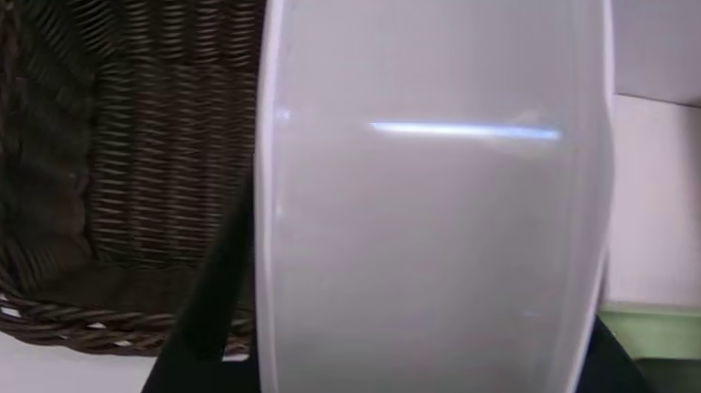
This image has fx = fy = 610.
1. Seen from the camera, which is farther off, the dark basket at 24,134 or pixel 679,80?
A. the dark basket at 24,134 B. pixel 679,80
B. pixel 679,80
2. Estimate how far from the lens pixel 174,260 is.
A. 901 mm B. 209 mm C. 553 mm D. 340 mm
D. 340 mm
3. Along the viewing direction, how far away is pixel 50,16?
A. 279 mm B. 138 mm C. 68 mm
A. 279 mm
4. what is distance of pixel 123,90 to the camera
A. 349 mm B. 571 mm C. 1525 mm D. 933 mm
A. 349 mm
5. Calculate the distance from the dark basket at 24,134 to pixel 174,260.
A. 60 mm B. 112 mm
B. 112 mm
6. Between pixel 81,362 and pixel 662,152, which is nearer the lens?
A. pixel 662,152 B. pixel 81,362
B. pixel 81,362
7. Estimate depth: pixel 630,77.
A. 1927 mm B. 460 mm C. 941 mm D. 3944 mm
B. 460 mm
